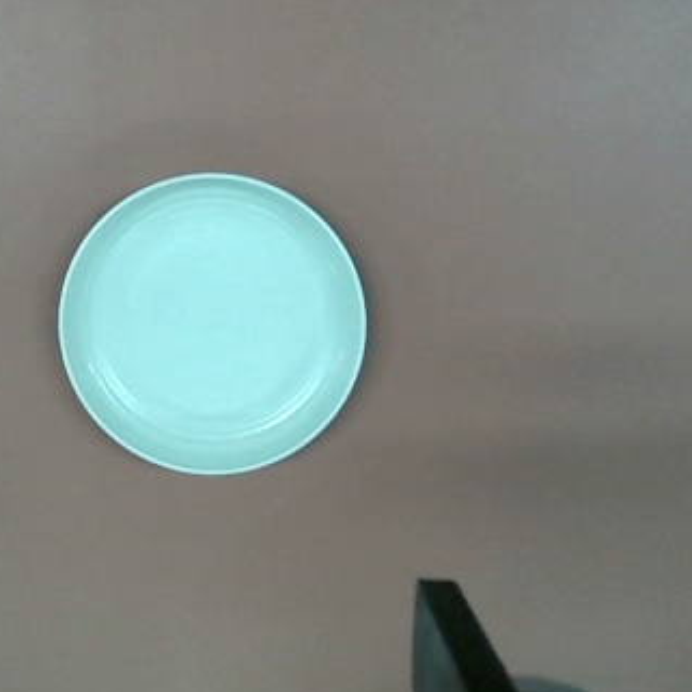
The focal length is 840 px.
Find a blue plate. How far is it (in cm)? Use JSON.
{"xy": [214, 302], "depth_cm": 55.7}
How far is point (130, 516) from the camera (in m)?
0.586
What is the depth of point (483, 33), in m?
0.529
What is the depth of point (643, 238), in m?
0.545
